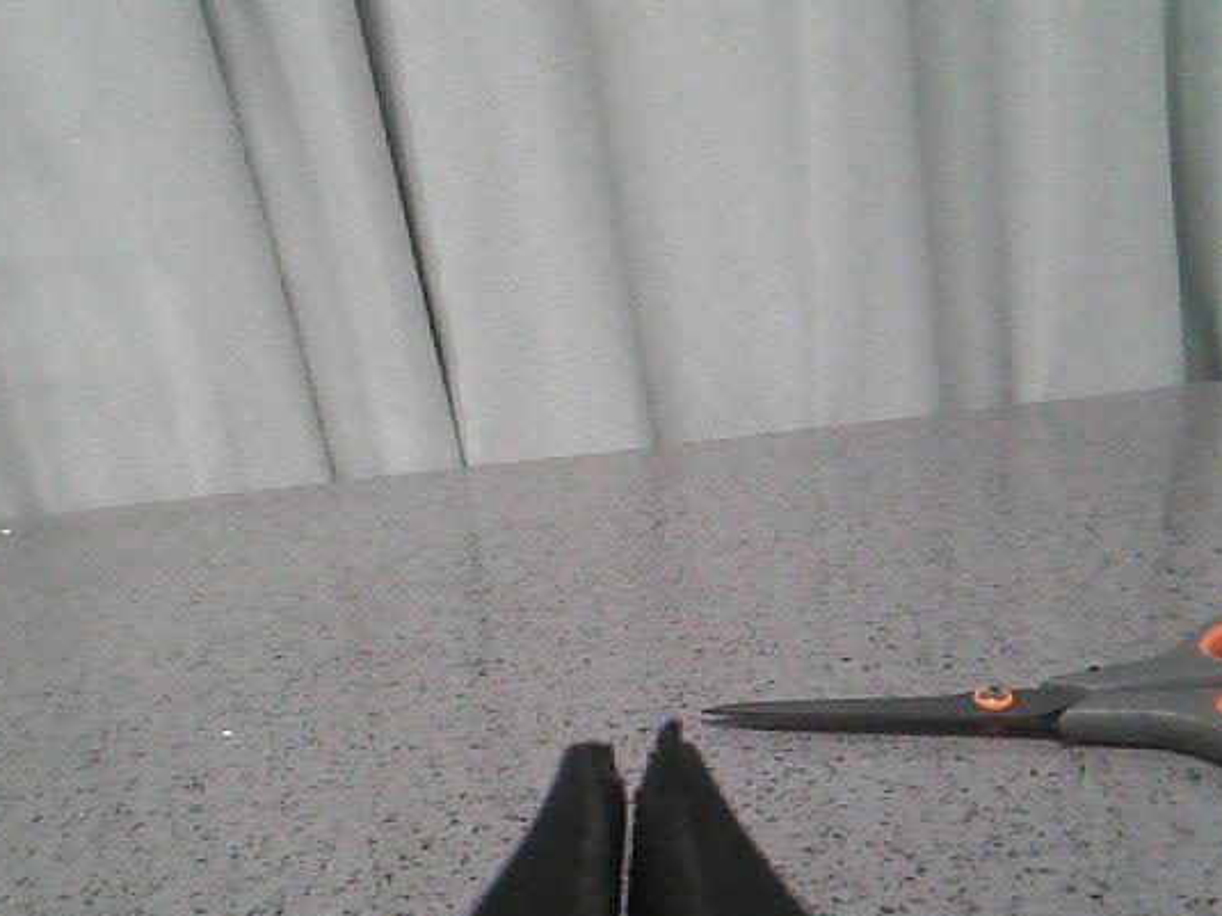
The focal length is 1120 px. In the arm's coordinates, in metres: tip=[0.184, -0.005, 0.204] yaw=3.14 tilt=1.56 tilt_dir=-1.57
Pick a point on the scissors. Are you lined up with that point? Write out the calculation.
Scissors: at (1086, 709)
Going straight down, the gripper lands: below the picture
Offset right in the picture ≈ 0.116 m
Offset up in the picture ≈ 0.161 m
Picture right, in the arm's axes = (cos(yaw), sin(yaw)) = (cos(3.14), sin(3.14)) = (-1.000, 0.002)
Picture up, in the arm's axes = (-sin(yaw), cos(yaw)) = (-0.002, -1.000)
Move = offset right × picture right + offset up × picture up = 0.116 × (-1.000, 0.002) + 0.161 × (-0.002, -1.000) = (-0.116, -0.161) m
New position = tip + move = (0.184, -0.005) + (-0.116, -0.161) = (0.068, -0.166) m
Length of the move = √((-0.116)² + (-0.161)²) = 0.198 m
Lined up (within 0.02 m)? 0.198 ≥ 0.02, so no
